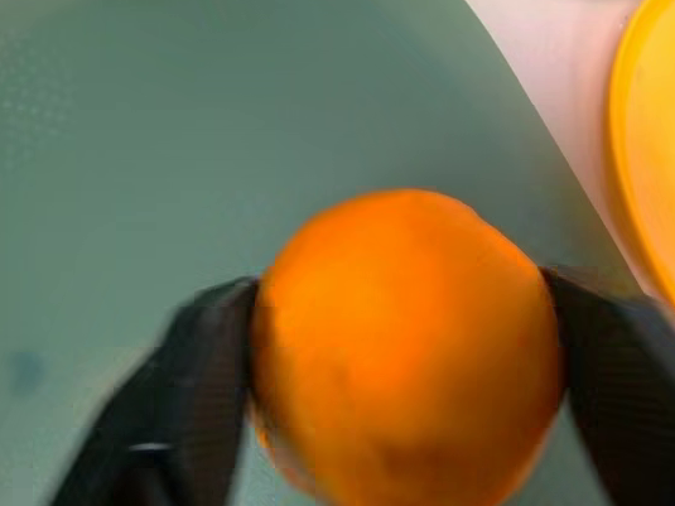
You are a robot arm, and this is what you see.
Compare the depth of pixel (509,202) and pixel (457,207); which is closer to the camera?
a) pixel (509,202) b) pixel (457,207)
b)

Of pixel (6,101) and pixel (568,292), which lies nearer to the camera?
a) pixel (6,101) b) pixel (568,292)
b)

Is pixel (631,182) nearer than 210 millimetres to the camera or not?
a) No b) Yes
b)

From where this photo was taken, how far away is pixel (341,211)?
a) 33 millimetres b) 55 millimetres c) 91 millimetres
c)

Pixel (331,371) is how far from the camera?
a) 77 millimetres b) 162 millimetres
a)

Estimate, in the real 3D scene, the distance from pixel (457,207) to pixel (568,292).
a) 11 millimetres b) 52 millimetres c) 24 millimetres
c)

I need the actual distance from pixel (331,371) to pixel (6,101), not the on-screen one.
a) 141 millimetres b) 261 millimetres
a)

